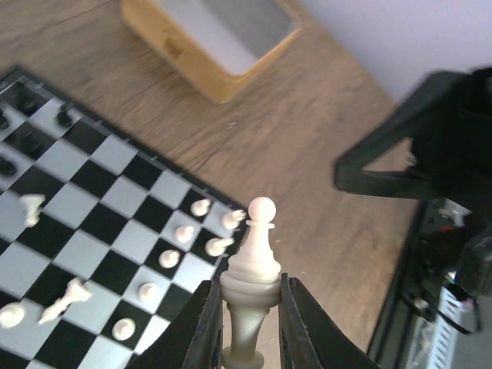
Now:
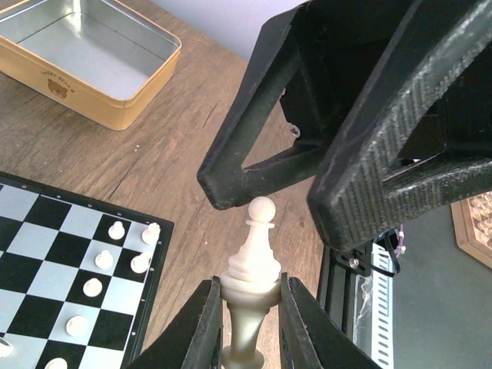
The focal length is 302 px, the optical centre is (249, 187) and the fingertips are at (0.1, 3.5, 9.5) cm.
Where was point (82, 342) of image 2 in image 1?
[150, 310]
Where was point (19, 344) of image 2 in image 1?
[97, 294]
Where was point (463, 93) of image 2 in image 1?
out of view
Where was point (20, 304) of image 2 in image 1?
[104, 256]
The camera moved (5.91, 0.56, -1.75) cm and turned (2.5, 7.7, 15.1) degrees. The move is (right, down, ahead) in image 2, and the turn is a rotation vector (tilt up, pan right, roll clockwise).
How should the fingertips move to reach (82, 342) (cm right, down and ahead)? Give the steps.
Same point in image 1: (150, 310)
Lens distortion: small
Corrected for the turn = (150, 310) rotated by (-2.5, -7.7, -15.1) degrees = (141, 361)
Parallax in x = 141 - 82 = 59 px
Pixels from centre = 141 - 249 = -108 px
Depth = (focal length * move right - pixels from centre * move ahead) / parallax = (302 * 5.91 - (-108) * (-1.75)) / 59 = (1784.82 - 189) / 59 = 1595.82 / 59 = 27.0 cm
Right of the camera ≈ -15.1 cm
Down from the camera ≈ 14.1 cm
Offset = (right, down, depth) - fingertips = (-15.1, 14.1, 27.0) - (0.1, 3.5, 9.5) = (-15.2, 10.6, 17.5) cm
Is that point where the fingertips would close? no
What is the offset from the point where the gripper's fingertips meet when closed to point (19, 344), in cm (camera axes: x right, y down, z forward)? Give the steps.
Same point in image 1: (97, 294)
Lens distortion: small
Corrected for the turn = (97, 294) rotated by (-2.5, -7.7, -15.1) degrees = (78, 363)
Parallax in x = 78 - 19 = 59 px
Pixels from centre = 78 - 249 = -171 px
Depth = (focal length * move right - pixels from centre * move ahead) / parallax = (302 * 5.91 - (-171) * (-1.75)) / 59 = (1784.82 - 299.25) / 59 = 1485.57 / 59 = 25.2 cm
Right of the camera ≈ -19.4 cm
Down from the camera ≈ 13.4 cm
Offset = (right, down, depth) - fingertips = (-19.4, 13.4, 25.2) - (0.1, 3.5, 9.5) = (-19.5, 9.9, 15.7) cm
Is that point where the fingertips would close? no
